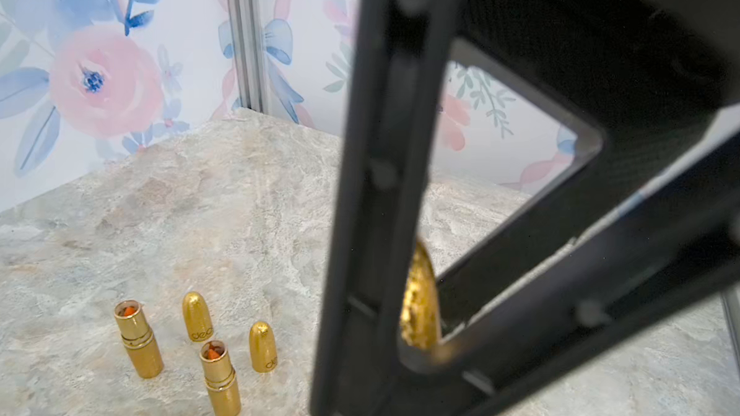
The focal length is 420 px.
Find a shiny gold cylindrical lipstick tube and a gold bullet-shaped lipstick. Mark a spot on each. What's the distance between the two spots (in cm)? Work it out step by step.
Shiny gold cylindrical lipstick tube: pixel (141, 345), depth ≈ 29.5 cm
Gold bullet-shaped lipstick: pixel (261, 340), depth ≈ 29.9 cm
Offset in the image plane ≈ 8.4 cm
Depth offset = 29.9 − 29.5 = 0.4 cm
Total distance = √(offset in the image plane² + depth offset²) = √(8.4² + 0.4²) = 8.4 cm
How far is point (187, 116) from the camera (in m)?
0.609
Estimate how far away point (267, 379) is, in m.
0.303
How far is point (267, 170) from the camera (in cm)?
51.1
